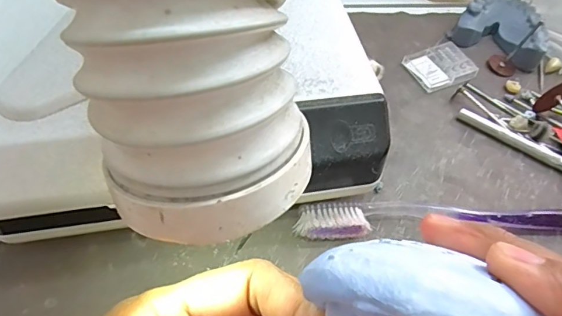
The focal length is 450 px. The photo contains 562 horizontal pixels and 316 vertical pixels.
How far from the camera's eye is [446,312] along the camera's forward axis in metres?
0.10

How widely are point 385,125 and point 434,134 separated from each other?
0.297ft

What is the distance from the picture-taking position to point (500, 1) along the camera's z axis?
14.18 inches

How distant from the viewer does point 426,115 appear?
1.008 ft

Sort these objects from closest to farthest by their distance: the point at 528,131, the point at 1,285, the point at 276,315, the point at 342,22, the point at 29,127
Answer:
1. the point at 276,315
2. the point at 29,127
3. the point at 1,285
4. the point at 342,22
5. the point at 528,131

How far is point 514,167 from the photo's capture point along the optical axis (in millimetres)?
287

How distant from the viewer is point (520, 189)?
0.28 metres

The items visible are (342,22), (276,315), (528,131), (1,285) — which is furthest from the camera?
(528,131)

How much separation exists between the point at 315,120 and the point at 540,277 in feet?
0.41

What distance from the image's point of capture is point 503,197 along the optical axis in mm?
273

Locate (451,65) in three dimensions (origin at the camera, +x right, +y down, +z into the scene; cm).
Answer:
(12.5, -6.8, 33.2)

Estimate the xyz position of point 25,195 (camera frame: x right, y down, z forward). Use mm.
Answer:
(-111, 16, 196)

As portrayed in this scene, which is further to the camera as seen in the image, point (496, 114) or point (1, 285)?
point (496, 114)

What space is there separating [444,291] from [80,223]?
174mm

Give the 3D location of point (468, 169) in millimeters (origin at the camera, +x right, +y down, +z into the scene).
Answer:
(117, 7, 284)

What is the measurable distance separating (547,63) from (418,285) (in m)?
0.31

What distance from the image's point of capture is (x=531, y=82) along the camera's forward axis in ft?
1.10

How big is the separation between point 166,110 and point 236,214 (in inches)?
1.33

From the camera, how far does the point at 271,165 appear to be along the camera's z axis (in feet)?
0.40

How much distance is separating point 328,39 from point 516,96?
16.3cm

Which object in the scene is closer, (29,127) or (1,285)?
(29,127)

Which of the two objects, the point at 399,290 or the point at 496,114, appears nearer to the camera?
the point at 399,290

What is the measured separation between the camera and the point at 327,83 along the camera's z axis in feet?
0.73
